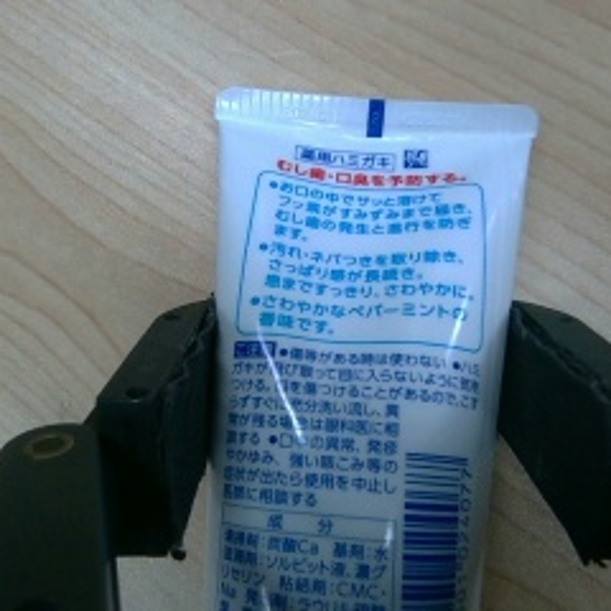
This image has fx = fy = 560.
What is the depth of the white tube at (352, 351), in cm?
8.3
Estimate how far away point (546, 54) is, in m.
0.11
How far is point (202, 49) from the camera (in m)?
0.11
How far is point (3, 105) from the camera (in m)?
0.12
